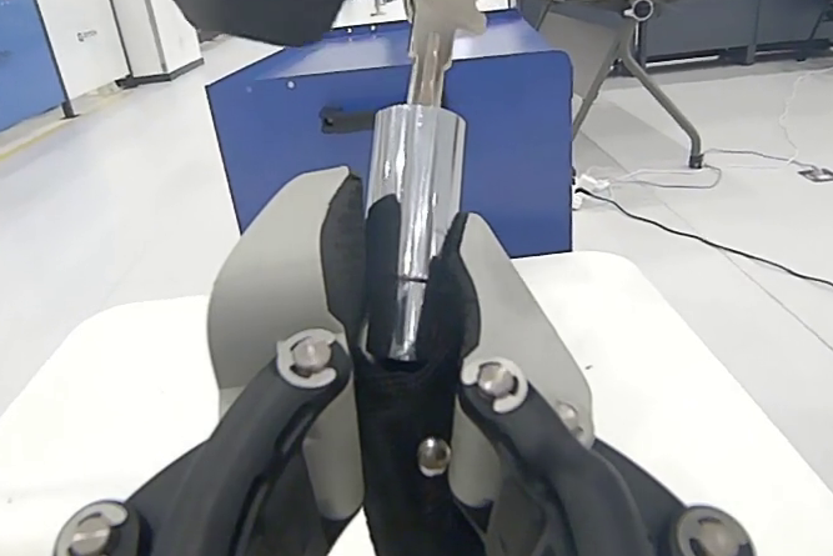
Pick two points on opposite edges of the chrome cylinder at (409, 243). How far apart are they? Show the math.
Actual size ≈ 5.1 cm
Edges: (400, 359), (420, 103)
Size in the image = √((420 − 400)² + (359 − 103)²) = 257 px
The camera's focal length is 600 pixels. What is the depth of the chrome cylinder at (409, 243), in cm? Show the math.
Depth = focal length × actual size ÷ size in the image = 600 × 5.1 ÷ 257 = 11.9 cm
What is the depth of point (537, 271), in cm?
63.4
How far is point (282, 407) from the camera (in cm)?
8.1
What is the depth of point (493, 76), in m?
0.634
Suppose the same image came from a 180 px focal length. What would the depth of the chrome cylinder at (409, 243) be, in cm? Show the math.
Depth = focal length × actual size ÷ size in the image = 180 × 5.1 ÷ 257 = 3.6 cm
